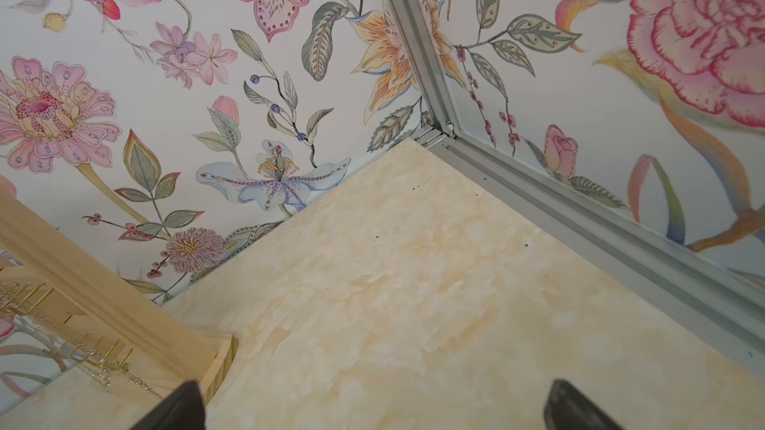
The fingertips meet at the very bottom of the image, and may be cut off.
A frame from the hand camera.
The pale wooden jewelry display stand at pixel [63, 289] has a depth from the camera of thirty centimetres.
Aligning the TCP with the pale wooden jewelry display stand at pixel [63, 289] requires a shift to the left.
